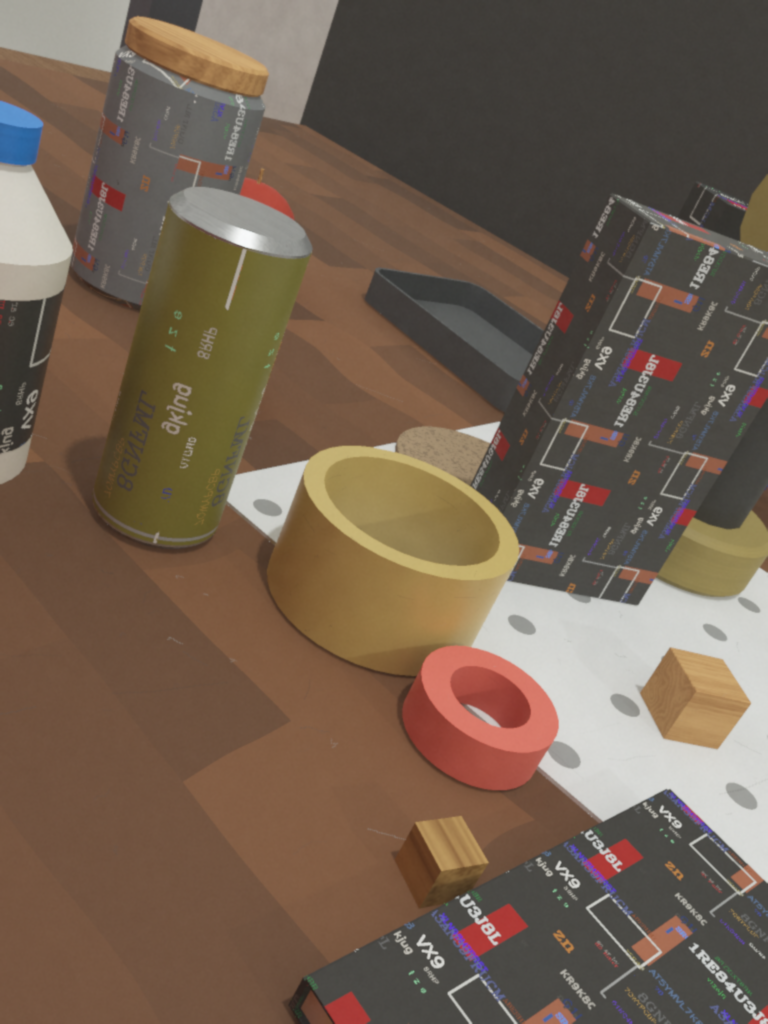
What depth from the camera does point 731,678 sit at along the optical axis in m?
0.409

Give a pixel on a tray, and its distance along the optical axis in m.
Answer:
[467,319], 0.819 m

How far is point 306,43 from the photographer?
4.636m

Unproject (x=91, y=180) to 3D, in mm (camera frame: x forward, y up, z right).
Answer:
(564, 194, -171)

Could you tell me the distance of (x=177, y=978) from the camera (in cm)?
24.0

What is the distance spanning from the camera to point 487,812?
33.0 centimetres

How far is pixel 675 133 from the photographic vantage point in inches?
41.04

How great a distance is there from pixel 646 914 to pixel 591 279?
25.1 centimetres

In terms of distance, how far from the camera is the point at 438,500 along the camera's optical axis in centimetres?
42.6

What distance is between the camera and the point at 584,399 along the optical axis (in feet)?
1.372

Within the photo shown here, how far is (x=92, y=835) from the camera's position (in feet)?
0.871

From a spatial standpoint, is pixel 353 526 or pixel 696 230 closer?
pixel 353 526

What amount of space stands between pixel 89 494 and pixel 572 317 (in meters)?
0.220

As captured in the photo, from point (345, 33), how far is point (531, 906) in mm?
1278

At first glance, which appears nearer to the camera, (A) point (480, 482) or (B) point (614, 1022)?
(B) point (614, 1022)

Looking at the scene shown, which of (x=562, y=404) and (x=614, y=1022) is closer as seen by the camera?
(x=614, y=1022)

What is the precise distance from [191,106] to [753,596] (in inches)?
16.53

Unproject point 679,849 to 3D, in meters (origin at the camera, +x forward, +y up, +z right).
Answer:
(0.328, -0.115, 0.100)
